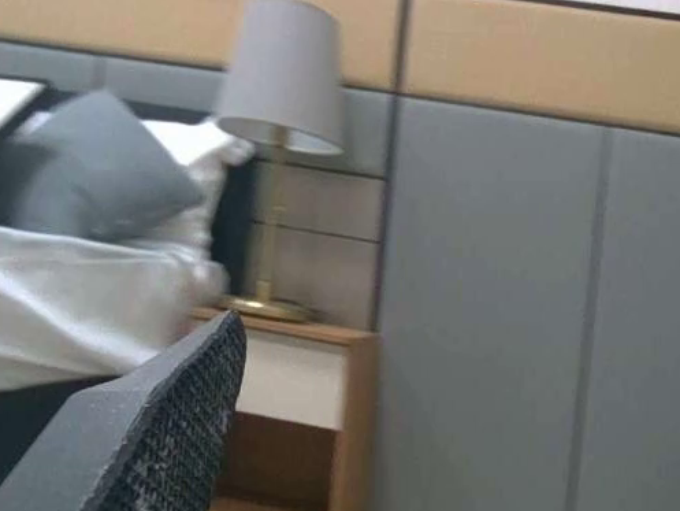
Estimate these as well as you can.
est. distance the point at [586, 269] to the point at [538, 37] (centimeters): 48
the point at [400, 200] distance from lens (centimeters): 182
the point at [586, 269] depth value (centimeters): 164
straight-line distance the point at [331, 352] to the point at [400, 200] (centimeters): 44
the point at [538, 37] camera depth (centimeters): 172
